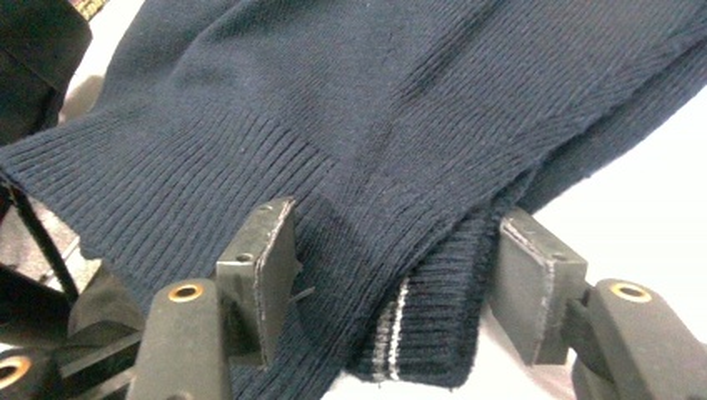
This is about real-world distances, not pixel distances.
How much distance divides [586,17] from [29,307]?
1.685ft

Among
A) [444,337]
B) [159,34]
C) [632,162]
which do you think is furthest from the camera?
[159,34]

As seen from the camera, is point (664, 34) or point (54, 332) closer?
point (664, 34)

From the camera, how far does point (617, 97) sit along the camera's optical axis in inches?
4.11

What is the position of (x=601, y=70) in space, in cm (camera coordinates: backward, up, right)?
(-10.9, 3.9, 7.5)

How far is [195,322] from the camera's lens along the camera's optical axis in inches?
2.37

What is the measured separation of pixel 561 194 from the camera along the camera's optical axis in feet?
0.299

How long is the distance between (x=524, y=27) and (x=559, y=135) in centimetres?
5.7

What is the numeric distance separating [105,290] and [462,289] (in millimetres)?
325

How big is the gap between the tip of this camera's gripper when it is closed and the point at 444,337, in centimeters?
4.1

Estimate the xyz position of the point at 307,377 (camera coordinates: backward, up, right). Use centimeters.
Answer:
(-8.8, -4.3, -1.1)

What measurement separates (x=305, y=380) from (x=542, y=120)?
0.087 metres

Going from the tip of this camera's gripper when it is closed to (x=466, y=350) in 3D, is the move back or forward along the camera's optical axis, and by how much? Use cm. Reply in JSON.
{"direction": "back", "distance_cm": 3.0}

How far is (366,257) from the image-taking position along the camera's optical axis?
0.089m

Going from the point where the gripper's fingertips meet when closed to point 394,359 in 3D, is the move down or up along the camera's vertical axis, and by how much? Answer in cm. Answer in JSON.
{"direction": "down", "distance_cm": 3.1}

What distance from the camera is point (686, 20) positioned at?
10.7 cm

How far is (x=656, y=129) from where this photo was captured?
106 millimetres

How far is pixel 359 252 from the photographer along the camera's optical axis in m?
0.091

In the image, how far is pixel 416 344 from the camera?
3.26 inches

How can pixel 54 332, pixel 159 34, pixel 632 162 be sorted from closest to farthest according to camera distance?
pixel 632 162 → pixel 159 34 → pixel 54 332

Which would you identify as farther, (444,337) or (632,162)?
(632,162)

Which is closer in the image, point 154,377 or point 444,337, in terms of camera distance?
point 154,377

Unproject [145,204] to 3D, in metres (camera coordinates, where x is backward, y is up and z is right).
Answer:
(-0.124, -0.002, -0.071)

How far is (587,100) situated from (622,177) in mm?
25

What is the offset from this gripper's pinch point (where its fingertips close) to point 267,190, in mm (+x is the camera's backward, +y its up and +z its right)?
(-3, 9, -36)

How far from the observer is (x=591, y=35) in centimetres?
11.5

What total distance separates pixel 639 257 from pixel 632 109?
0.145 ft
